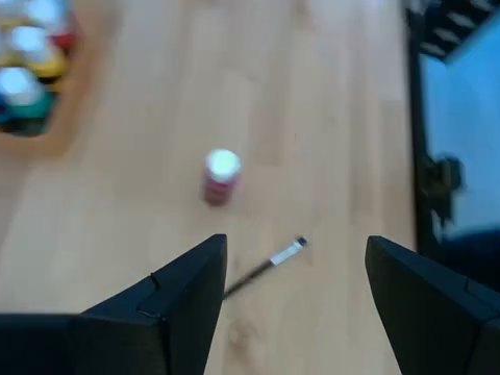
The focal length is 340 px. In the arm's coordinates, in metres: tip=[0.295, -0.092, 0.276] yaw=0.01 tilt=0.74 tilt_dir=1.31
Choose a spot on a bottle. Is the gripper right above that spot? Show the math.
Bottle: at (28, 100)
Going straight down, the gripper lands at: (213, 297)
Error right in the picture ≈ -0.185 m
Error up in the picture ≈ 0.164 m
Picture right, in the arm's axes = (cos(yaw), sin(yaw)) = (cos(0.01), sin(0.01)) = (1.000, 0.010)
Picture up, in the arm's axes = (-sin(yaw), cos(yaw)) = (-0.010, 1.000)
Move = error right * picture right + error up * picture up = -0.185 * (1.000, 0.010) + 0.164 * (-0.010, 1.000) = (-0.187, 0.162) m
Target = tip + move = (0.295, -0.092) + (-0.187, 0.162) = (0.108, 0.070) m
Distance to move = sqrt((-0.187)^2 + 0.162^2) = 0.247 m
Lined up (within 0.02 m)? 0.247 >= 0.02, so no
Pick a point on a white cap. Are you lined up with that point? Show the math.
White cap: at (223, 160)
Going straight down, the gripper lands at: (213, 297)
Error right in the picture ≈ -0.007 m, ignoring height (the point only appears right of the landing spot because of the viewpoint)
Error up in the picture ≈ 0.115 m
Picture right, in the arm's axes = (cos(yaw), sin(yaw)) = (cos(0.01), sin(0.01)) = (1.000, 0.010)
Picture up, in the arm's axes = (-sin(yaw), cos(yaw)) = (-0.010, 1.000)
Move = error right * picture right + error up * picture up = -0.007 * (1.000, 0.010) + 0.115 * (-0.010, 1.000) = (-0.008, 0.115) m
Target = tip + move = (0.295, -0.092) + (-0.008, 0.115) = (0.287, 0.023) m
Distance to move = sqrt((-0.008)^2 + 0.115^2) = 0.115 m
Lined up (within 0.02 m)? 0.115 >= 0.02, so no
